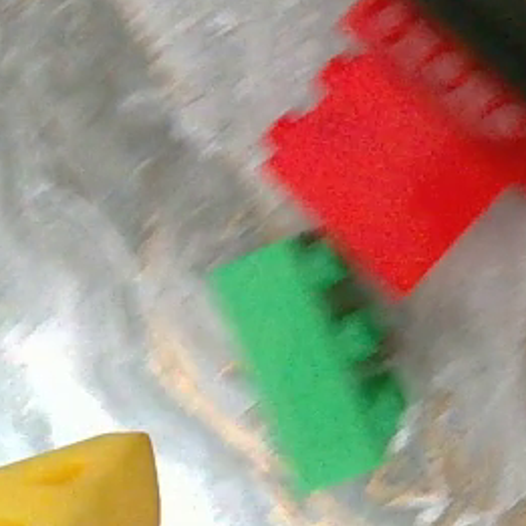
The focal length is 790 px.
Measured along its longest side, the green brick at <309, 333> is about 0.047 m.
The green brick at <309, 333> is approximately 0.028 m in width.
